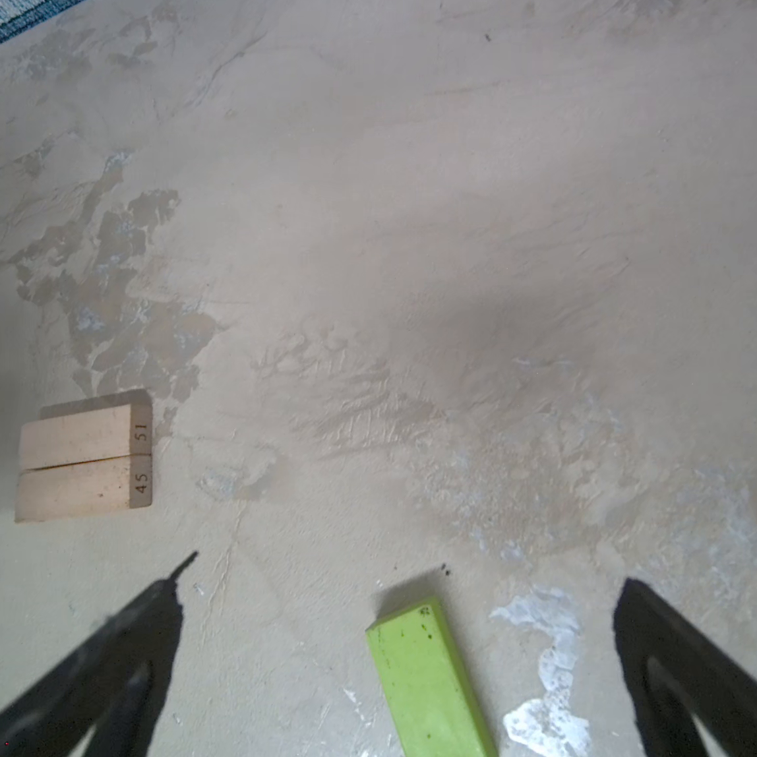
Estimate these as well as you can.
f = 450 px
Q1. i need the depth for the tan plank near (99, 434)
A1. 23 cm

